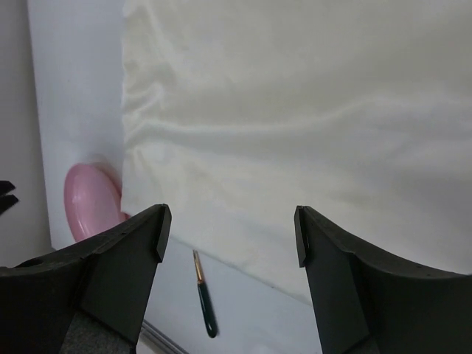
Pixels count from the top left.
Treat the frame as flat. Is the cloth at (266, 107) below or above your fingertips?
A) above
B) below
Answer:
A)
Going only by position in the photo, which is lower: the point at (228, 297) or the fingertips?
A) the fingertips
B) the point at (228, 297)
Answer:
B)
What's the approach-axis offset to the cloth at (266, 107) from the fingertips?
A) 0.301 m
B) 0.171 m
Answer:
B)
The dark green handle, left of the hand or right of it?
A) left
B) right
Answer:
A)
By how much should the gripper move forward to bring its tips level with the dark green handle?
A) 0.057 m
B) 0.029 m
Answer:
B)
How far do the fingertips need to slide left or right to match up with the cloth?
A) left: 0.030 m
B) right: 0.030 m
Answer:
B)
